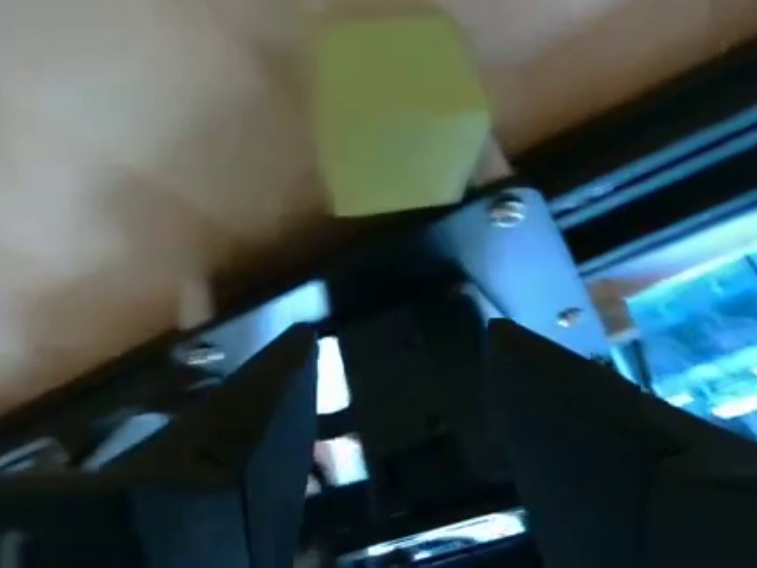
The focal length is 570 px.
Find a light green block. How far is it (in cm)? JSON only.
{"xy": [401, 110], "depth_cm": 10.7}
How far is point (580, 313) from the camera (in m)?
0.228
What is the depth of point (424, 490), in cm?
16.0
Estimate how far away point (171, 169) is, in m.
0.143
